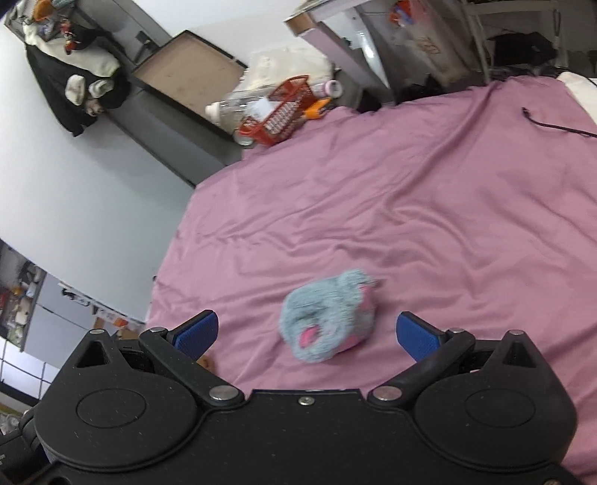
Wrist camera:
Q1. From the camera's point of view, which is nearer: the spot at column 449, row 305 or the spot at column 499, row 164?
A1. Of the spot at column 449, row 305 and the spot at column 499, row 164, the shallower in depth is the spot at column 449, row 305.

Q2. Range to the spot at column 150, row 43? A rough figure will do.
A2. From the lens, the spot at column 150, row 43 is about 78 cm away.

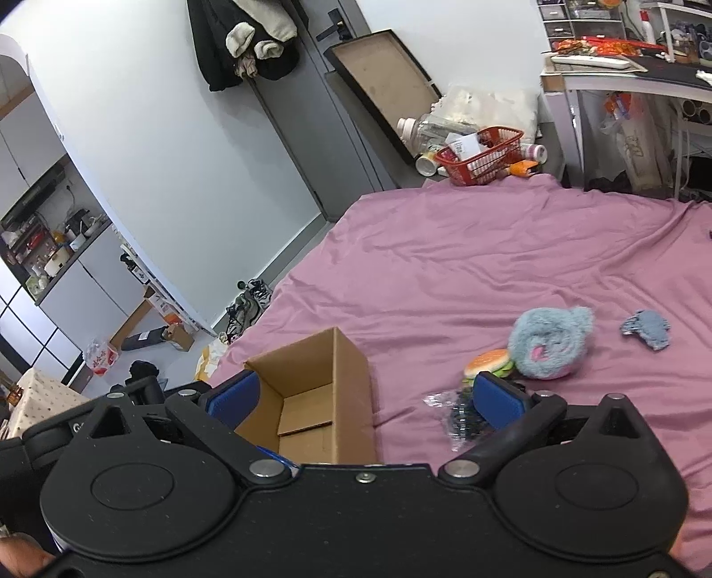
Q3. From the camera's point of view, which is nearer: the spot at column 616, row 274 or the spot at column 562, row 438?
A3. Of the spot at column 616, row 274 and the spot at column 562, row 438, the shallower in depth is the spot at column 562, row 438.

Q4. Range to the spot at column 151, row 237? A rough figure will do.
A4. From the lens, the spot at column 151, row 237 is about 120 cm away.

